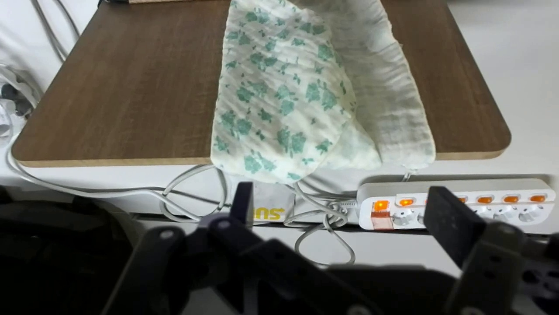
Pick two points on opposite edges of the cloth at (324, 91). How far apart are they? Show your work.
True size ≈ 15.8 cm
Edges: (218, 91), (416, 91)
Apparent size = 416 - 218 = 198 px
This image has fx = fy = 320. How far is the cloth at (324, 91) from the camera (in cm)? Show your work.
Distance = focal length * true size / apparent size = 320 * 15.8 / 198 = 25.5 cm
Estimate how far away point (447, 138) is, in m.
0.241
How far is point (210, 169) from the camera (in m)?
0.561
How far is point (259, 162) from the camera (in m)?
0.241
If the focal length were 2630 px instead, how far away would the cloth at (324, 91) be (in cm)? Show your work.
Distance = focal length * true size / apparent size = 2630 * 15.8 / 198 = 209.9 cm
